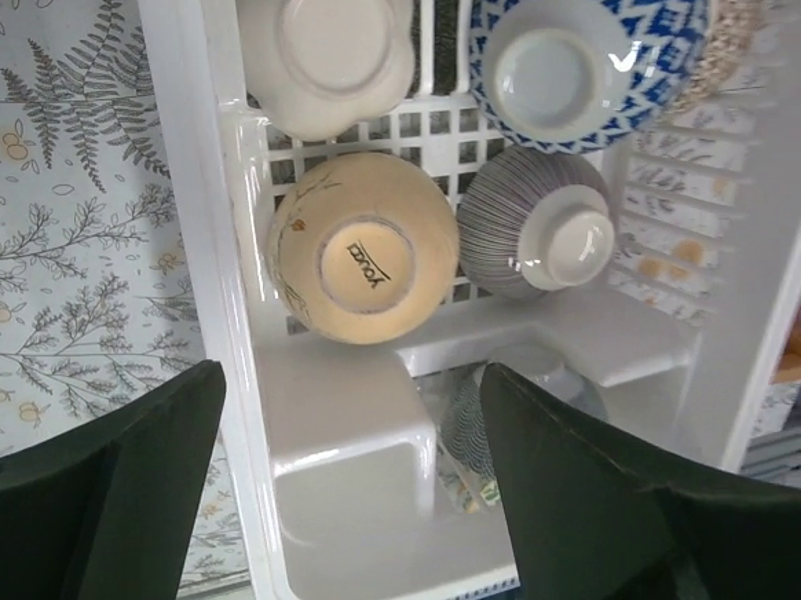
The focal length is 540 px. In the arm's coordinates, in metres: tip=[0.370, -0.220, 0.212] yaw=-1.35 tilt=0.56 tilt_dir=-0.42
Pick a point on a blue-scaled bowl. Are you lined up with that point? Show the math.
Blue-scaled bowl: pixel (585, 48)
Where the gripper would land: (239, 203)
Error right in the image ≈ 0.139 m
Error up in the image ≈ 0.082 m
Image right, in the arm's axes = (cos(yaw), sin(yaw)) = (cos(-1.35), sin(-1.35)) = (0.219, -0.976)
Image up, in the arm's axes = (-sin(yaw), cos(yaw)) = (0.976, 0.219)
Move = error right × image right + error up × image up = 0.139 × (0.219, -0.976) + 0.082 × (0.976, 0.219) = (0.110, -0.118) m
New position = tip + move = (0.370, -0.220) + (0.110, -0.118) = (0.480, -0.338) m
Length of the move = √(0.110² + (-0.118)²) = 0.161 m
Lined up (within 0.02 m)? 0.161 ≥ 0.02, so no
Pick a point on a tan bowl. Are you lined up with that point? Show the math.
Tan bowl: pixel (362, 251)
Where the gripper would land: (239, 203)
Error right in the image ≈ 0.045 m
Error up in the image ≈ -0.008 m
Image right, in the arm's axes = (cos(yaw), sin(yaw)) = (cos(-1.35), sin(-1.35)) = (0.219, -0.976)
Image up, in the arm's axes = (-sin(yaw), cos(yaw)) = (0.976, 0.219)
Move = error right × image right + error up × image up = 0.045 × (0.219, -0.976) + (-0.008) × (0.976, 0.219) = (0.002, -0.046) m
New position = tip + move = (0.370, -0.220) + (0.002, -0.046) = (0.372, -0.266) m
Length of the move = √(0.002² + (-0.046)²) = 0.046 m
Lined up (within 0.02 m)? 0.046 ≥ 0.02, so no
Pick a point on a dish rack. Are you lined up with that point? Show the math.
Dish rack: pixel (680, 375)
Where the gripper would land: (239, 203)
Error right in the image ≈ 0.267 m
Error up in the image ≈ -0.116 m
Image right, in the arm's axes = (cos(yaw), sin(yaw)) = (cos(-1.35), sin(-1.35)) = (0.219, -0.976)
Image up, in the arm's axes = (-sin(yaw), cos(yaw)) = (0.976, 0.219)
Move = error right × image right + error up × image up = 0.267 × (0.219, -0.976) + (-0.116) × (0.976, 0.219) = (-0.055, -0.286) m
New position = tip + move = (0.370, -0.220) + (-0.055, -0.286) = (0.315, -0.506) m
Length of the move = √((-0.055)² + (-0.286)²) = 0.291 m
Lined up (within 0.02 m)? 0.291 ≥ 0.02, so no
